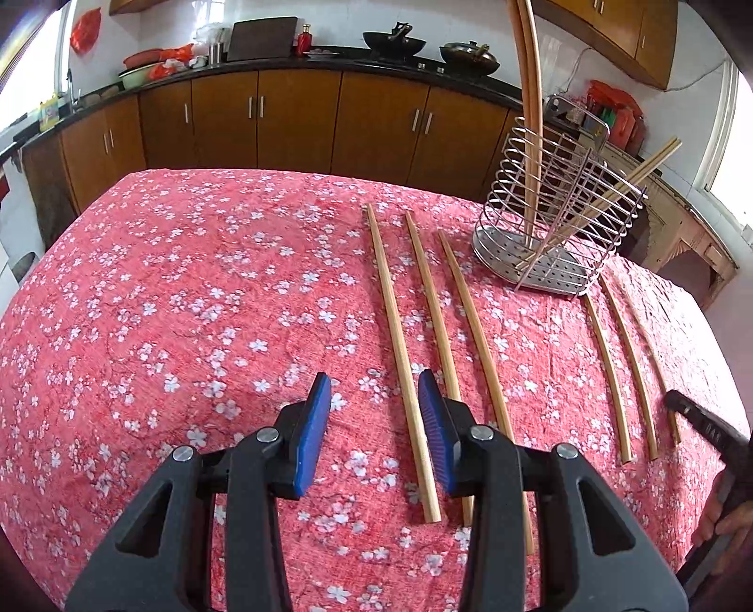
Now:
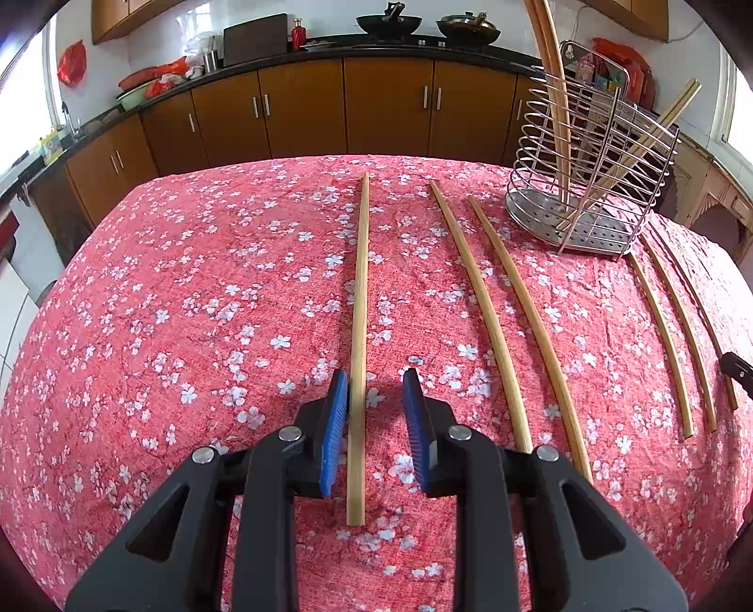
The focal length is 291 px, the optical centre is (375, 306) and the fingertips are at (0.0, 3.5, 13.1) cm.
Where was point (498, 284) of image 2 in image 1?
[454, 313]
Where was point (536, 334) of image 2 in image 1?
[483, 360]
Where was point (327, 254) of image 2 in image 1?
[305, 270]
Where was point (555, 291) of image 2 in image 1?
[506, 324]
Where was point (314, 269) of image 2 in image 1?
[292, 283]
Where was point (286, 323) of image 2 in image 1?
[264, 329]
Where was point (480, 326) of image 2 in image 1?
[433, 349]
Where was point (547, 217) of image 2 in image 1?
[509, 255]
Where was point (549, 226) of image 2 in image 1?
[509, 264]
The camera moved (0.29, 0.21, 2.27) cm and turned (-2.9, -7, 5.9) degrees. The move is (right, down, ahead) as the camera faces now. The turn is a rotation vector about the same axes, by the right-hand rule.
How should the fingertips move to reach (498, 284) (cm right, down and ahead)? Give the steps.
In image 1: (454, 313)
Lens distortion: small
With the camera's turn undone = (454, 313) rotated by (2.9, 7, -5.9) degrees = (493, 288)
Shift in x = 493 − 498 = -5 px, too small to triangulate
Depth by eye ≈ 16.9 cm
Right of the camera ≈ 7.6 cm
Down from the camera ≈ -1.4 cm
From the fingertips = (right, down, depth) − fingertips = (7.6, -1.4, 16.9) − (0.0, 3.5, 13.1) = (7.6, -4.9, 3.8) cm
Between the fingers? no
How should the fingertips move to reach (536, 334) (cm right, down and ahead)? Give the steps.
In image 1: (483, 360)
Lens distortion: too large to triangulate
Depth by eye ≈ 14.1 cm
Right of the camera ≈ 8.8 cm
Down from the camera ≈ 1.6 cm
From the fingertips = (right, down, depth) − fingertips = (8.8, 1.6, 14.1) − (0.0, 3.5, 13.1) = (8.8, -1.9, 1.0) cm
Between the fingers? no
